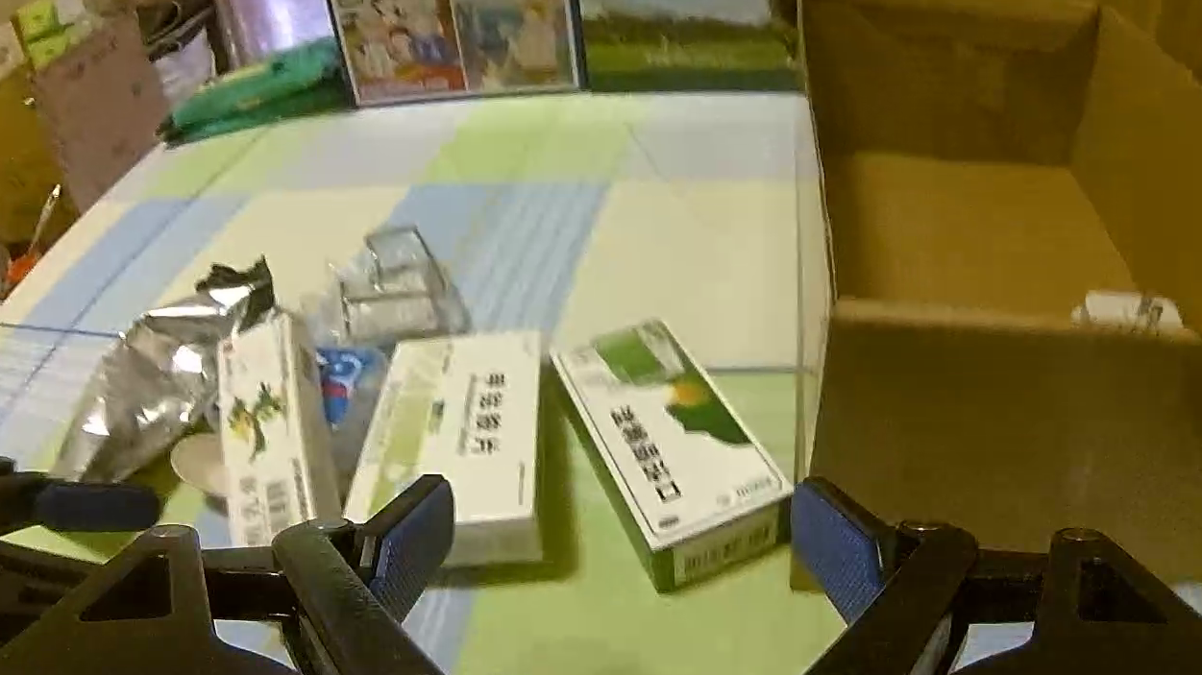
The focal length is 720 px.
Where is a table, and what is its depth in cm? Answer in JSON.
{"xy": [527, 191], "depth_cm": 46.6}
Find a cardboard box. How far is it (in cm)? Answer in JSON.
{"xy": [1105, 325], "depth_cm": 14.3}
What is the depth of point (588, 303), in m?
0.373
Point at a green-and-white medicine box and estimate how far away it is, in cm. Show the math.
Location: (672, 430)
Edges: (606, 478), (734, 414)
Span in pixels = √((734 − 606)² + (478 − 414)²) = 143 px
Physical span ≈ 5.4 cm
Distance from the camera = focal length × physical span ÷ span in pixels = 720 × 5.4 ÷ 143 = 27.2 cm
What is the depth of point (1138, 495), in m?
0.175
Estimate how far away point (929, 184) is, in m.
0.432
